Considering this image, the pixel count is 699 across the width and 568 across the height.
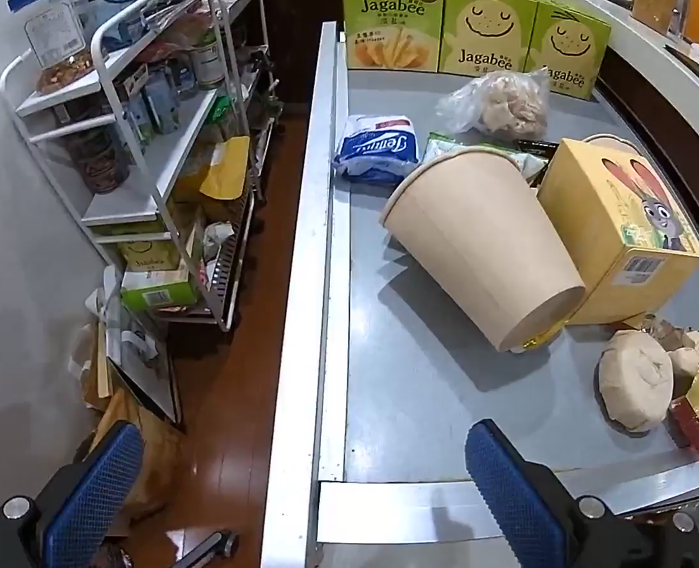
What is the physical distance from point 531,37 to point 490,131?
179mm

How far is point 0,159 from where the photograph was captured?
370mm

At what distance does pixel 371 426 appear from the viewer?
176 mm

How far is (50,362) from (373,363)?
589 mm

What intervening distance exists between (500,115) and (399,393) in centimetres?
22.7

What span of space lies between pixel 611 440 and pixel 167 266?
73.8 cm

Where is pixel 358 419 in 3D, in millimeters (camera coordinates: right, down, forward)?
(5, 64, 178)

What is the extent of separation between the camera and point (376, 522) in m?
0.14

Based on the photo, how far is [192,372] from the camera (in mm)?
920

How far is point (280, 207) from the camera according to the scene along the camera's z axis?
1250 millimetres

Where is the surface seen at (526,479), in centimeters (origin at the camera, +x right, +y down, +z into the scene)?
(4.3, 4.4, 7.7)

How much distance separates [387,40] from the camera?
14.00 inches

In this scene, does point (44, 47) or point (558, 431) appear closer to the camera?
point (558, 431)

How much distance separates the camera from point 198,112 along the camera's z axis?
746 millimetres

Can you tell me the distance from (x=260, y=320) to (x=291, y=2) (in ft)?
3.67

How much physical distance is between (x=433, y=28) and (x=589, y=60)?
194 mm

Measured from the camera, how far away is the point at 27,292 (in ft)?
1.48

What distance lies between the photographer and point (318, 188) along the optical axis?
0.24 meters

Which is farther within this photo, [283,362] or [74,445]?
[74,445]

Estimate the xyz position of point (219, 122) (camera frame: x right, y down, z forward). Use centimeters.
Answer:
(-29.5, -39.1, 83.5)

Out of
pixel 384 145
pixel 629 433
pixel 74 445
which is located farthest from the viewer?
pixel 74 445

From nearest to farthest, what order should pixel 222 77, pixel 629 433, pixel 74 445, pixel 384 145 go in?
pixel 629 433
pixel 384 145
pixel 74 445
pixel 222 77

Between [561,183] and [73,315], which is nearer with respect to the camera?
[561,183]
